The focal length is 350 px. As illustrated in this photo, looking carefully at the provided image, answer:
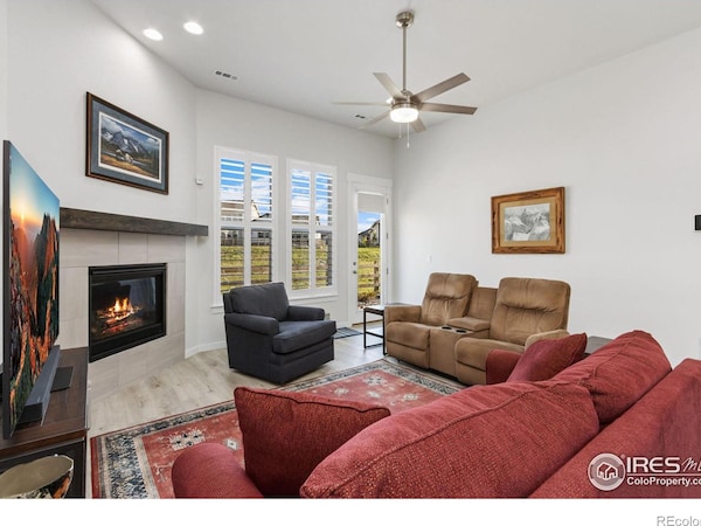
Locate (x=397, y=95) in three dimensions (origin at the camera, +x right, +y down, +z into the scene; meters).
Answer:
(0.37, -1.29, 2.71)

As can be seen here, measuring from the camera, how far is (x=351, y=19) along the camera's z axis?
10.0 feet

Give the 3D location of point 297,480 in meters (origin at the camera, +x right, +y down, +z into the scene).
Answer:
(-0.12, 0.51, 0.83)

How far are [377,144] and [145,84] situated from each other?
368cm

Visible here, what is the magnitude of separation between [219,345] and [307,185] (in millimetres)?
2596

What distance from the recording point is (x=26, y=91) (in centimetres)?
248

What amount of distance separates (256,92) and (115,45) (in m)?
1.63

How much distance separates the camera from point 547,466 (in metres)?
0.66

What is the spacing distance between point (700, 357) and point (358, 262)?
4.29 m

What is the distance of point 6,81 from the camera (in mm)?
2319

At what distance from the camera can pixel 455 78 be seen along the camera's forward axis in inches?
98.9

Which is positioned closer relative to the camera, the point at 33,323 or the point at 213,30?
the point at 33,323

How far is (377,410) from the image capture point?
0.80 metres

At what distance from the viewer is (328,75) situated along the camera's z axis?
4068mm

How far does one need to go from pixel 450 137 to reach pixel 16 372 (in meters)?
5.48

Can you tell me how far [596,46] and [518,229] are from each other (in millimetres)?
2031

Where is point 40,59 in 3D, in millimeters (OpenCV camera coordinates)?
(-2205, -1451, 2563)

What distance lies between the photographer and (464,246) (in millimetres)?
5216

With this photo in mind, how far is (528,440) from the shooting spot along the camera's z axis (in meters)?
0.68

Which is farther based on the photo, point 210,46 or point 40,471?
point 210,46

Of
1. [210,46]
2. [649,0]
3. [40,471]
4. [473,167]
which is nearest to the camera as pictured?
[40,471]

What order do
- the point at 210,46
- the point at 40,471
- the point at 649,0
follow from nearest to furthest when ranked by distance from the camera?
the point at 40,471, the point at 649,0, the point at 210,46

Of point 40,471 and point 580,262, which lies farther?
point 580,262
